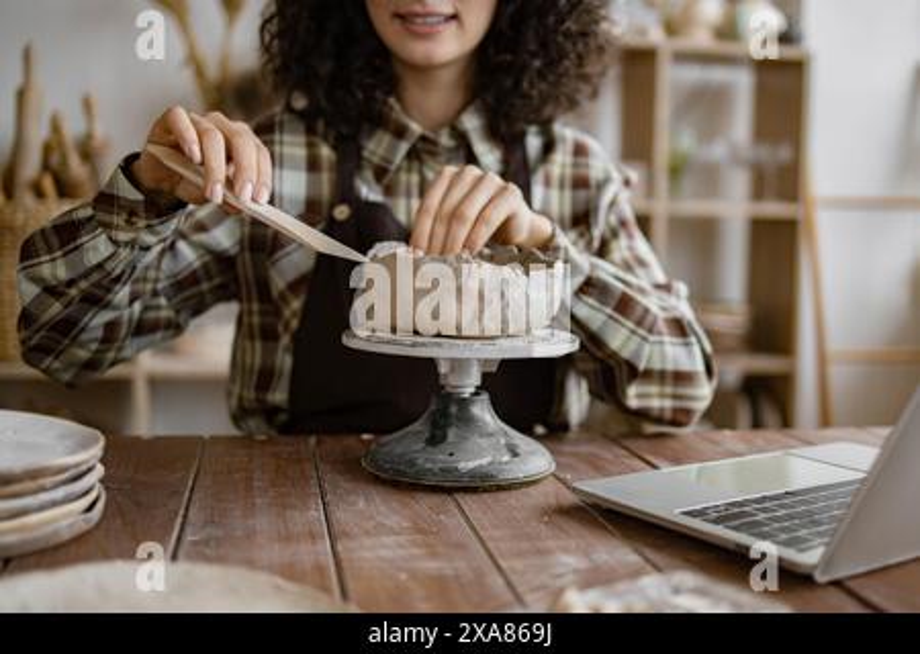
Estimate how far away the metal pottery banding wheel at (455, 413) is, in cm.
104.4
